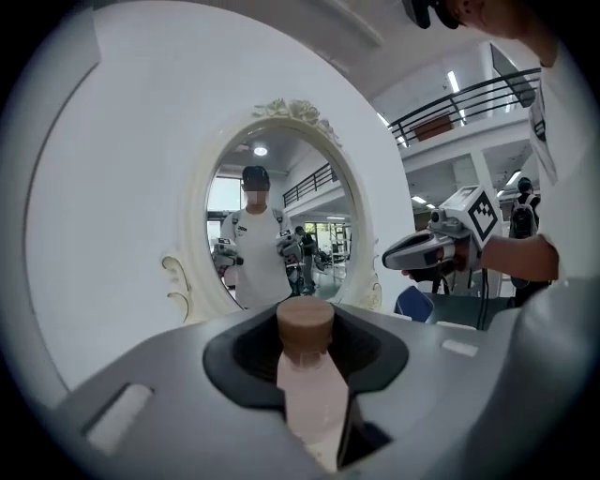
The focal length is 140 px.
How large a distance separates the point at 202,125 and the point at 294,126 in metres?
0.248

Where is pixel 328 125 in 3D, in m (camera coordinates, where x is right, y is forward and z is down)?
(0.088, 0.382, -0.366)

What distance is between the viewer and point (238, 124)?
0.252m

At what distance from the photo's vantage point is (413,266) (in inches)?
6.98

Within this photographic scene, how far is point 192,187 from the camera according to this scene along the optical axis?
0.210 m

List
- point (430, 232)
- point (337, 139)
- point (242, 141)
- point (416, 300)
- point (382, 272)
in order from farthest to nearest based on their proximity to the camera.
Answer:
point (416, 300)
point (382, 272)
point (337, 139)
point (242, 141)
point (430, 232)

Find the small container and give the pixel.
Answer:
[309, 385]

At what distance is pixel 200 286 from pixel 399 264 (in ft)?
1.091

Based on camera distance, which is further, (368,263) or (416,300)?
(416,300)

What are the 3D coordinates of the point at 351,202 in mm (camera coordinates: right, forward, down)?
(178, 483, -129)

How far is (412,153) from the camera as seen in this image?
2.133m

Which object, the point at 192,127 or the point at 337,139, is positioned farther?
the point at 337,139

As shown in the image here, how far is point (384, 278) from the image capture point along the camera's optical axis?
22.38 inches

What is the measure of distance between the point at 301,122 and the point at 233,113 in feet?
0.625

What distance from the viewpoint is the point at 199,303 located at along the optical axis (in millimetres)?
209

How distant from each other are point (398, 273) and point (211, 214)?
87.7cm

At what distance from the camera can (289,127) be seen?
34.8 centimetres

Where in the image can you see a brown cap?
[305, 323]

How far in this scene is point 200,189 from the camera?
0.710ft
